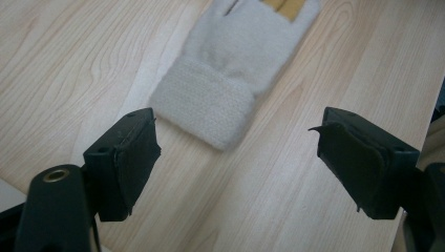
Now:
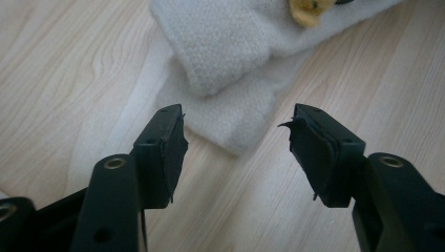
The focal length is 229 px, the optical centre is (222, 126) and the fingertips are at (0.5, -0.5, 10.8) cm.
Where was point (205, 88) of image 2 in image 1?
[192, 91]
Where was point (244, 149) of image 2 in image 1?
[227, 145]
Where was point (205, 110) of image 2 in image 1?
[193, 110]
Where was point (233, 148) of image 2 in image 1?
[218, 144]
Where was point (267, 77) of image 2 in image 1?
[247, 81]
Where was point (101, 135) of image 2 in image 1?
[99, 134]
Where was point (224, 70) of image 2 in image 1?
[208, 76]
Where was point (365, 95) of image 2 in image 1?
[335, 97]
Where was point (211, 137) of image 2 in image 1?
[198, 134]
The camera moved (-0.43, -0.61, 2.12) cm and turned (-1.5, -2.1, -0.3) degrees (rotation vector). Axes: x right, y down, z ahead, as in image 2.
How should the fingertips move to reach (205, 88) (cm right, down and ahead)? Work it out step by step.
In image 1: (192, 91)
Lens distortion: small
With the camera's turn undone = (192, 91) rotated by (1.5, 2.1, 0.3) degrees = (201, 85)
Parallax in x = 201 − 205 = -4 px, too small to triangulate
Depth ≈ 15.3 cm
Right of the camera = (x − centre x) × depth / focal length = (205 − 222) × 15.3 / 229 = -1.1 cm
Down from the camera = (y − centre y) × depth / focal length = (88 − 126) × 15.3 / 229 = -2.5 cm
From the fingertips = (right, down, depth) − fingertips = (-1.1, -2.5, 15.3) − (0.5, -0.5, 10.8) = (-1.6, -2.0, 4.5) cm
If I closed now, would that point be between the fingertips? no
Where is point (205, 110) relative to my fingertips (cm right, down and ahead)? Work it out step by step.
In image 1: (193, 110)
Lens distortion: small
With the camera's turn undone = (193, 110) rotated by (1.5, 2.1, 0.3) degrees = (202, 104)
Parallax in y = 104 − 110 = -6 px, too small to triangulate
Depth ≈ 15.8 cm
Right of the camera = (x − centre x) × depth / focal length = (205 − 222) × 15.8 / 229 = -1.2 cm
Down from the camera = (y − centre y) × depth / focal length = (110 − 126) × 15.8 / 229 = -1.1 cm
From the fingertips = (right, down, depth) − fingertips = (-1.2, -1.1, 15.8) − (0.5, -0.5, 10.8) = (-1.7, -0.6, 5.0) cm
If I closed now, would that point be between the fingertips? no
